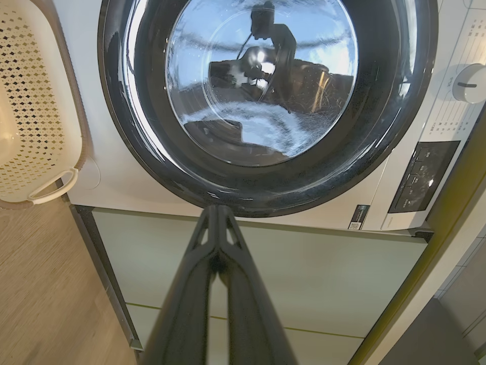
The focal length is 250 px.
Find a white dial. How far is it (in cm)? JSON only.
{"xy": [476, 81], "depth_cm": 34.3}
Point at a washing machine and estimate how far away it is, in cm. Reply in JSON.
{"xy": [287, 109], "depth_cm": 42.5}
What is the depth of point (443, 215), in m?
0.483
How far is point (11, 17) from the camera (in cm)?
36.9
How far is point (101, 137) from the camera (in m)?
0.502
